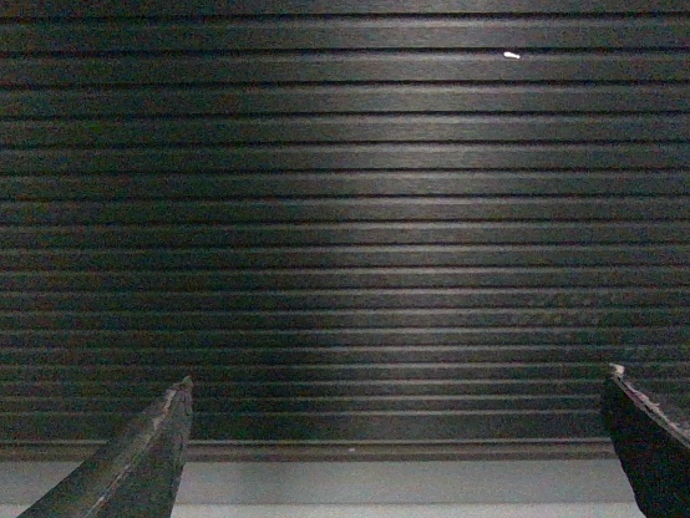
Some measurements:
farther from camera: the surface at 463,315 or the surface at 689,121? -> surface at 463,315
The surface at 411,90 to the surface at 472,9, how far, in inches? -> 2.6
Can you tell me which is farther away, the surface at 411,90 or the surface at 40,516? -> surface at 411,90
